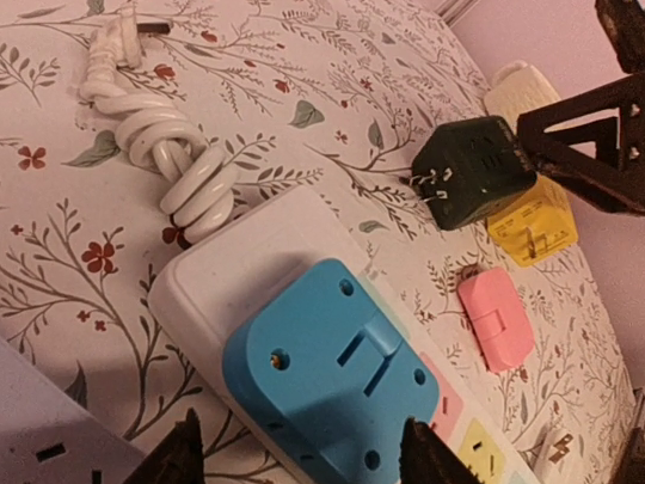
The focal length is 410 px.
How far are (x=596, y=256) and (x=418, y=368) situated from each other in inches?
20.96

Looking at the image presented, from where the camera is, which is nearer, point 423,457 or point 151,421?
point 423,457

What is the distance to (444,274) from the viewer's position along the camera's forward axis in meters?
0.25

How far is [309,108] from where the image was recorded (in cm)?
24.7

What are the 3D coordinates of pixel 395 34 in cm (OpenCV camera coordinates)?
(8.7, -23.9, 42.5)

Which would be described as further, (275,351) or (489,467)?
(489,467)

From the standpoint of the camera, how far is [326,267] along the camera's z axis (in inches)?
5.00

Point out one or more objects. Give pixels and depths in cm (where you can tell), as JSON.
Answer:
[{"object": "blue plug", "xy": [326, 390], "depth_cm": 10.6}, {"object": "coiled white cord", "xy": [179, 158]}, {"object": "black cube adapter", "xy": [477, 171], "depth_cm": 24.4}, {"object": "white socket strip", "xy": [268, 243], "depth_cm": 13.8}]

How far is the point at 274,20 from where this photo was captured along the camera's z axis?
0.906 feet

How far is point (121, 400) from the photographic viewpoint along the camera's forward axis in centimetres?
11.2

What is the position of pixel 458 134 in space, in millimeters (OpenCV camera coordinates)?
(89, -69, 250)

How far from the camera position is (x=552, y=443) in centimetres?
22.6

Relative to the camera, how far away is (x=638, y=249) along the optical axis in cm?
46.7

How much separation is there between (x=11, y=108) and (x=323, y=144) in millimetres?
168

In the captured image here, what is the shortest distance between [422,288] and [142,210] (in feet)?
0.51

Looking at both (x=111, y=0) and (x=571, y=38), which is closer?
(x=111, y=0)

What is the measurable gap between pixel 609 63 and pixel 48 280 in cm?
71.0

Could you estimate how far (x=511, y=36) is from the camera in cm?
60.4
